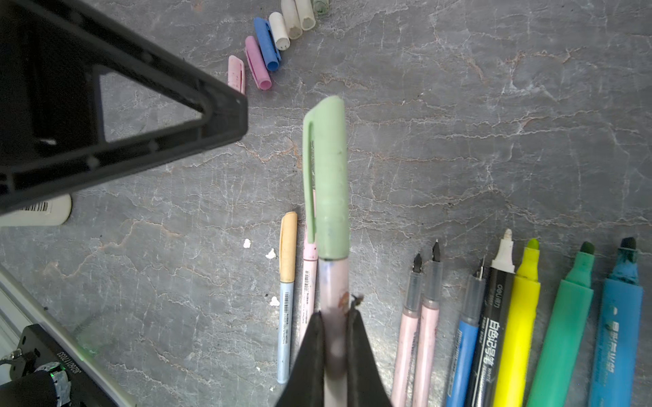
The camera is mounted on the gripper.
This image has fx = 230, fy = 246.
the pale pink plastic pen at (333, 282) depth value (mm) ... 86
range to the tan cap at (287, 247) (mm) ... 205
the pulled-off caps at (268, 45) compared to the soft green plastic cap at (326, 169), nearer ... soft green plastic cap
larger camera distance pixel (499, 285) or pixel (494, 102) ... pixel (494, 102)
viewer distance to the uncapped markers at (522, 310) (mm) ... 148
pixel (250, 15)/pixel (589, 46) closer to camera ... pixel (589, 46)
